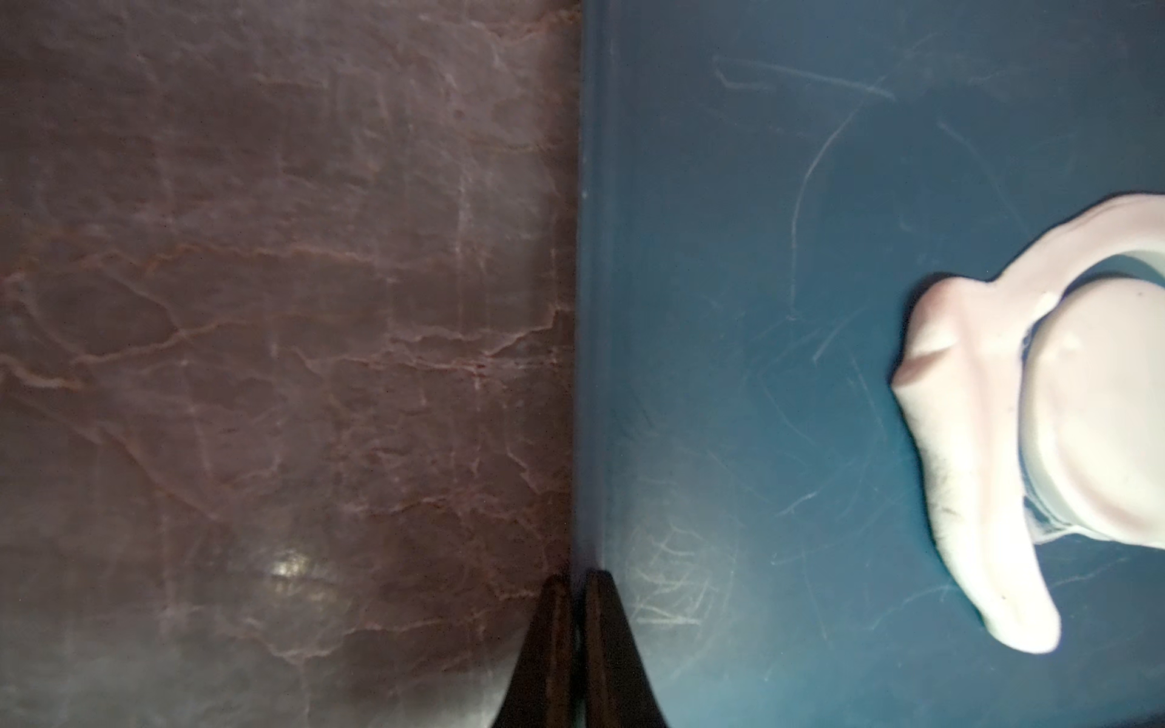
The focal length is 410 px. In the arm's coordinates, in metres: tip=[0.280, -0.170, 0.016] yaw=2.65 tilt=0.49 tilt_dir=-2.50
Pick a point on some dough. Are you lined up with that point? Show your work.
Dough: at (965, 442)
Spot straight below the gripper: (575, 585)
Error right in the image ~ 0.103 m
Error up in the image ~ 0.030 m
Image right, in the arm's axes = (cos(yaw), sin(yaw)) = (cos(2.65), sin(2.65)) = (-0.882, 0.472)
Image up, in the arm's axes = (-sin(yaw), cos(yaw)) = (-0.472, -0.882)
Move = error right * image right + error up * image up = 0.103 * (-0.882, 0.472) + 0.030 * (-0.472, -0.882) = (-0.105, 0.022) m
Target = tip + move = (0.280, -0.170) + (-0.105, 0.022) = (0.175, -0.148) m
Distance to move = sqrt((-0.105)**2 + 0.022**2) = 0.107 m
Lined up (within 0.02 m)? 0.107 >= 0.02, so no
